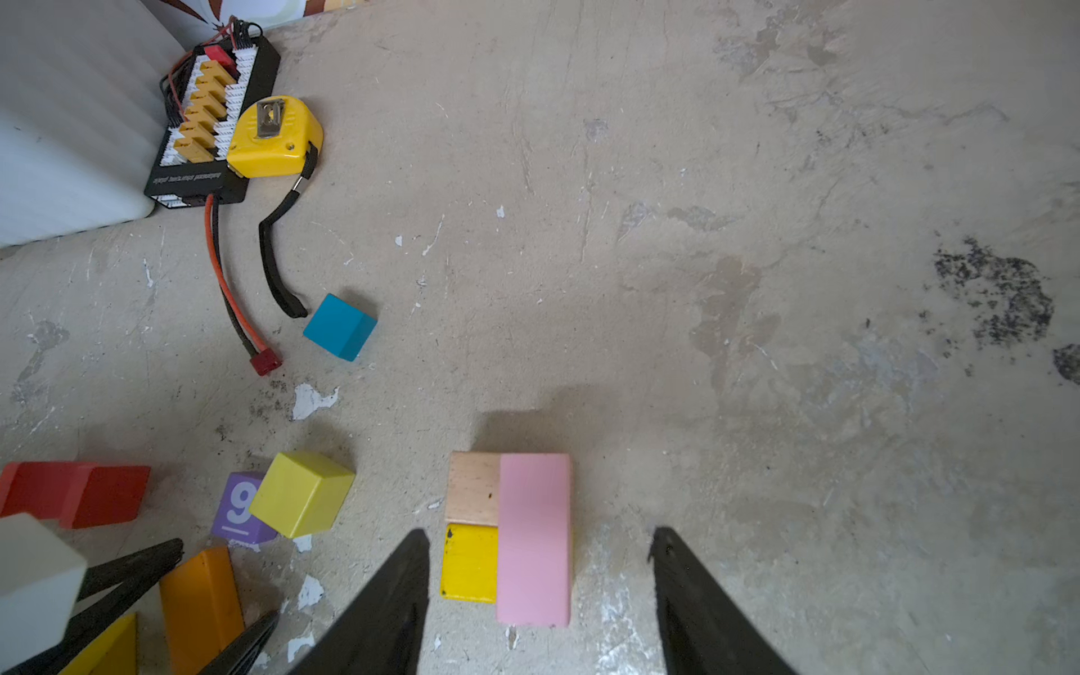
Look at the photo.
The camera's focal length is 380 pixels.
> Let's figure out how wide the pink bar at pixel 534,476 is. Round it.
3 centimeters
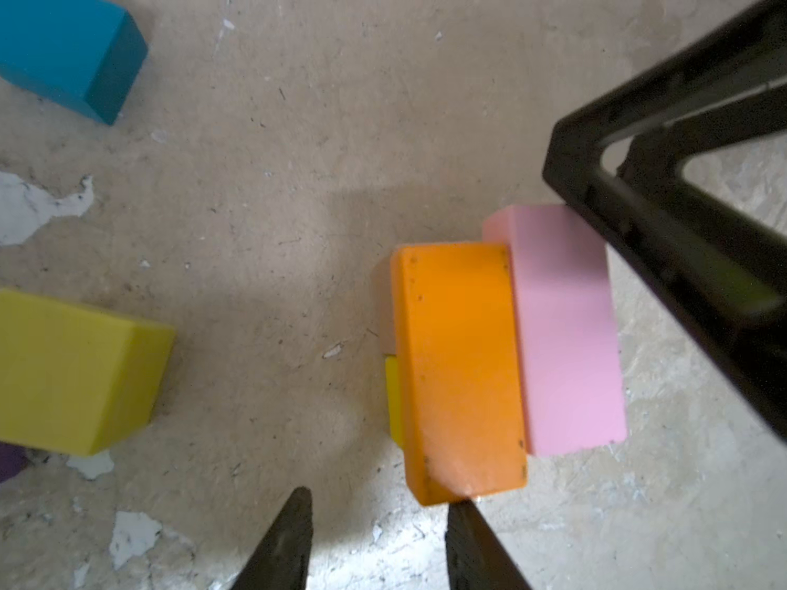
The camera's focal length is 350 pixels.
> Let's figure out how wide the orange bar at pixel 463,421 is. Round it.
3 centimeters
